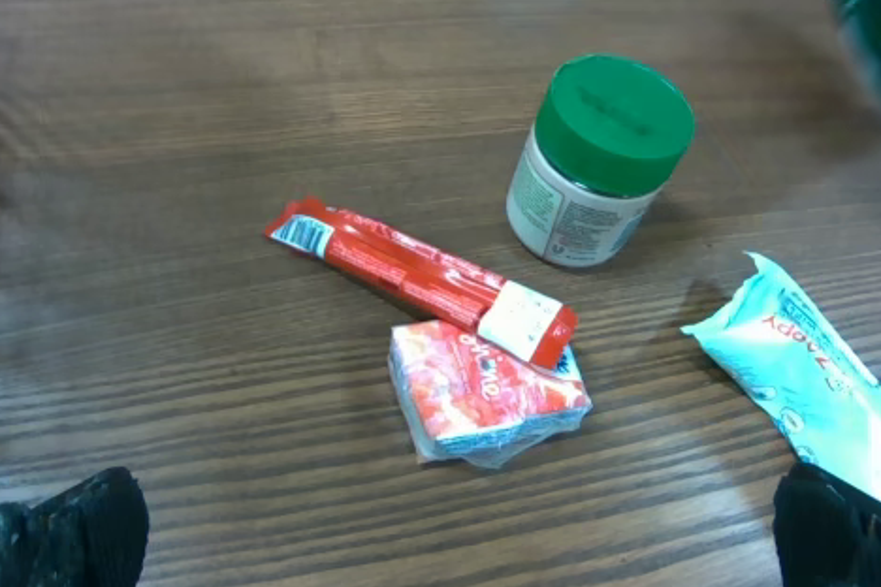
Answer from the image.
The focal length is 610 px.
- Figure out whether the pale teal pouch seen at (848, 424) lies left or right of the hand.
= right
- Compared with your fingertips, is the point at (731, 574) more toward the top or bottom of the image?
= bottom
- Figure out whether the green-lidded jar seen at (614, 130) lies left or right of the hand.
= right
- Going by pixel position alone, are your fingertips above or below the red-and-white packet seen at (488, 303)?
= below
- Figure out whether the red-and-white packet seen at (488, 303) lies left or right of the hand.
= right
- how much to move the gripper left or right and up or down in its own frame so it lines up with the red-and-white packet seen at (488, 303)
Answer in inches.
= 0.4 to the right; 1.8 down
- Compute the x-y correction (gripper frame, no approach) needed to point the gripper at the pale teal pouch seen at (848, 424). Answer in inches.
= 6.8 to the right; 4.1 down
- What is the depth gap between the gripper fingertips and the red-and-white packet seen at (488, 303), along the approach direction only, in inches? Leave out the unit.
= 6.0
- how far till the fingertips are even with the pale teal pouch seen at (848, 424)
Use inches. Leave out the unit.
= 5.7
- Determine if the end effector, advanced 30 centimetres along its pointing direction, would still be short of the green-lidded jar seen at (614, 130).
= no
